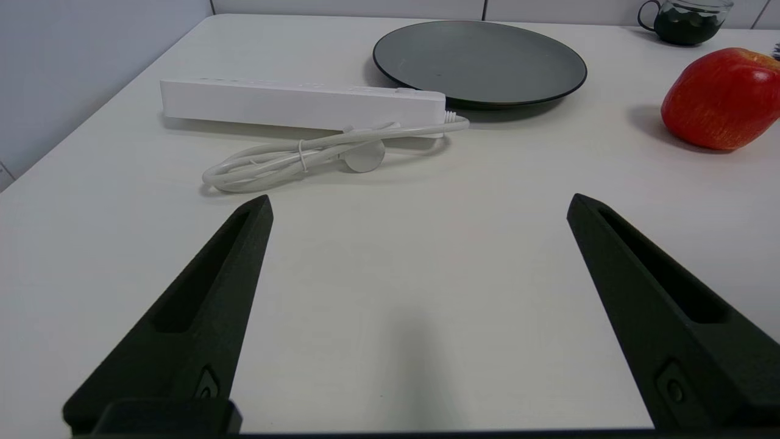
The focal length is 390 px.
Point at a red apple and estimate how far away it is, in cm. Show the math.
Pixel: (721, 102)
Edge pixels: (720, 50), (720, 149)
Apparent size = 149 - 50 = 99 px
Actual size ≈ 7.9 cm
Depth = focal length · actual size / apparent size = 390 · 7.9 / 99 = 31.1 cm
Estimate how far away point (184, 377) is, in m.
0.066
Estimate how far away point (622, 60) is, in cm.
49.1
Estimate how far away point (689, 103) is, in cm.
32.3
